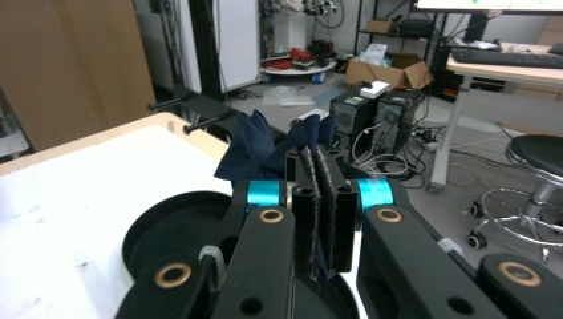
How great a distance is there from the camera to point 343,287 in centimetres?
29.8

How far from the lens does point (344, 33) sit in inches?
124.68

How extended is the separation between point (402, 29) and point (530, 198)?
190.0cm

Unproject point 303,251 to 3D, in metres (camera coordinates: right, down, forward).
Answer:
(0.006, 0.027, 0.082)

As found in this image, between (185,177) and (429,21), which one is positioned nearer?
(185,177)

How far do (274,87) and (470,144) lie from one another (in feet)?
5.679

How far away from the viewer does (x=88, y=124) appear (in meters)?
1.787

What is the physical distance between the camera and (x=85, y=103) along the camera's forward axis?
68.11 inches

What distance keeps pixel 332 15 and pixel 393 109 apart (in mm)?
2050

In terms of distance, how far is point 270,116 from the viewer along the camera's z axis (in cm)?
227.2

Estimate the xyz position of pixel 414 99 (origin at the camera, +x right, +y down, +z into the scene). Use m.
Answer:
(0.756, -0.339, 1.627)

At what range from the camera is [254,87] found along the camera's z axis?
2841 millimetres

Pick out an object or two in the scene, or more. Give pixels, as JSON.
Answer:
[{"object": "cloth", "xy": [266, 142]}]

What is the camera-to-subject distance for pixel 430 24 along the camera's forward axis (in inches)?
92.83

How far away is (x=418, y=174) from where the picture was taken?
5.269 feet

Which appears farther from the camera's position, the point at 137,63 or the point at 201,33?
the point at 137,63

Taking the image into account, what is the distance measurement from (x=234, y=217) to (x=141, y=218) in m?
0.347
